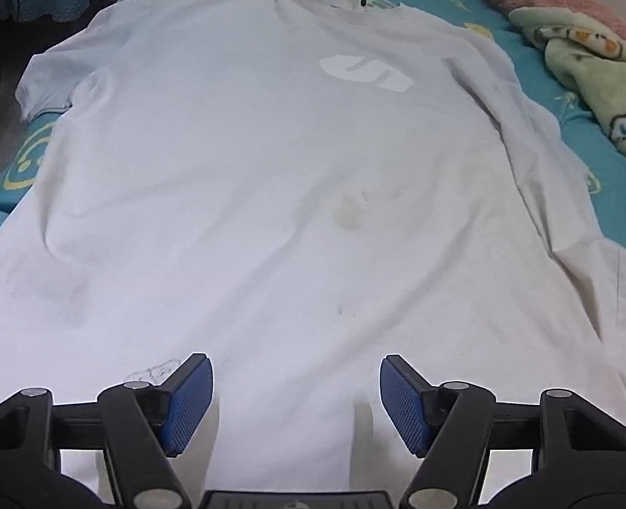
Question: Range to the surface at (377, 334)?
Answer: About 243 mm

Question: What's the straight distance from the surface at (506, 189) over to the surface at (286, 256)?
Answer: About 220 mm

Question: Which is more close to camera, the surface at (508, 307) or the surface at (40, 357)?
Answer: The surface at (40, 357)

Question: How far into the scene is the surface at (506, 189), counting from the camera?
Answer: About 375 mm

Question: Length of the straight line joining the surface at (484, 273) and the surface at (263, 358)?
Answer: About 162 mm

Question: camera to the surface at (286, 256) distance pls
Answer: About 260 mm

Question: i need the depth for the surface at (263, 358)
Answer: About 218 mm

